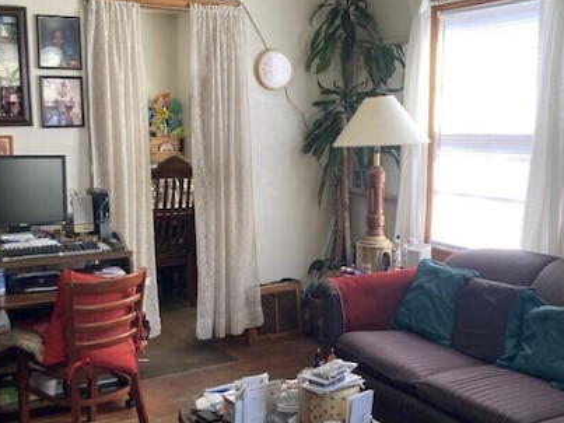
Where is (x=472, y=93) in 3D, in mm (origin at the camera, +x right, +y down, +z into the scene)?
(1106, -687, 3931)

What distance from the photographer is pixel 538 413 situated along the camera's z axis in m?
2.42

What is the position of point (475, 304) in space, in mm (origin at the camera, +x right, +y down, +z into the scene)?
(890, 429, 3119)

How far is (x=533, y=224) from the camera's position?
341 cm

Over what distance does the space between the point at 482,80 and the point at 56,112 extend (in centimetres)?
243

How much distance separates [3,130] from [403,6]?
255cm

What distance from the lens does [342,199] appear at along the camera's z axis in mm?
4735

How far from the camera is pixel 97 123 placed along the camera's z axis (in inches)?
157

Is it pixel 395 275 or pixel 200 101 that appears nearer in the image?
pixel 395 275

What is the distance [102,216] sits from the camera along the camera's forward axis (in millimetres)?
3635

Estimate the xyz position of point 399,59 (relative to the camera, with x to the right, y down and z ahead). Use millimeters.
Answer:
(762, -984, 4394)

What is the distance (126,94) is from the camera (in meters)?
4.03

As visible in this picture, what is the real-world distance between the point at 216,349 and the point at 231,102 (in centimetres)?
157

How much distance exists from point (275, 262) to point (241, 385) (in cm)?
258

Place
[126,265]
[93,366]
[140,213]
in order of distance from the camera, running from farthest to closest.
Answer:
[140,213] > [126,265] > [93,366]

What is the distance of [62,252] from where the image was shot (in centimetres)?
325

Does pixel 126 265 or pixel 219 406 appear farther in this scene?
pixel 126 265

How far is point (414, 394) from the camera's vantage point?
2819mm

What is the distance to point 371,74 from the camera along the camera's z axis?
4441mm

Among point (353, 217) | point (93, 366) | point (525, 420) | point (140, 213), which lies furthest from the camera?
point (353, 217)

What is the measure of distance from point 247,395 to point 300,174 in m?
2.74

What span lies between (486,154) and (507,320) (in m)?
1.20

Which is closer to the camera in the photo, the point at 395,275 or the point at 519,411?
the point at 519,411
